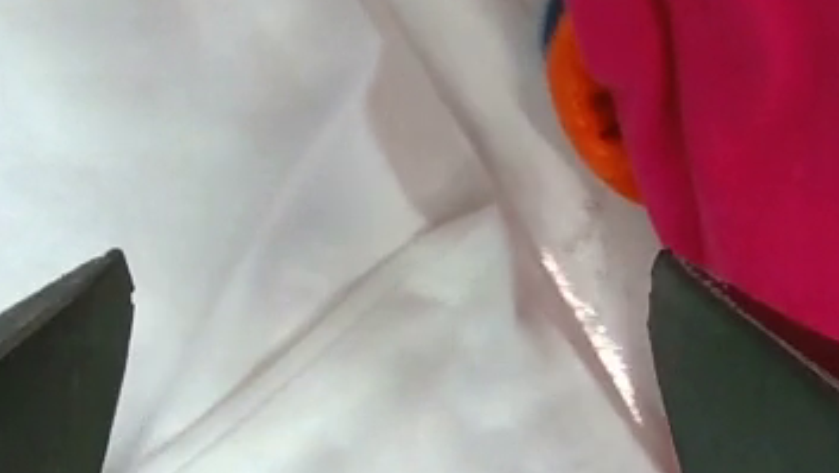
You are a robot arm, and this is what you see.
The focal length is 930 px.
(1) How much does the wrist need to advance for the fingertips to be even with the thin wrinkled white cloth t-shirt at (1, 8)?
(A) 7.6 cm
(B) 5.0 cm
Solution: A
(2) I'm aiming for the thin wrinkled white cloth t-shirt at (1, 8): left or right from here?
(A) right
(B) left
Solution: B
